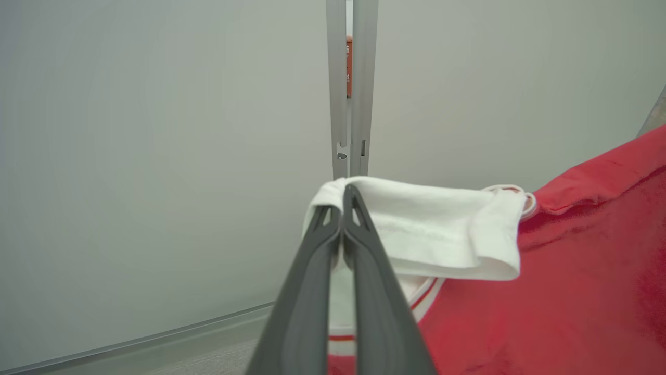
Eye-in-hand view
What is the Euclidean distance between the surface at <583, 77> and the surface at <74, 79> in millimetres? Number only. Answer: 952
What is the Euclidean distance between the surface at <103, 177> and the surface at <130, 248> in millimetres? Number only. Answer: 160
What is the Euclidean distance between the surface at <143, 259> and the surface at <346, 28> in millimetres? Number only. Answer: 585
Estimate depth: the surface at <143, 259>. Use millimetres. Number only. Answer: 510
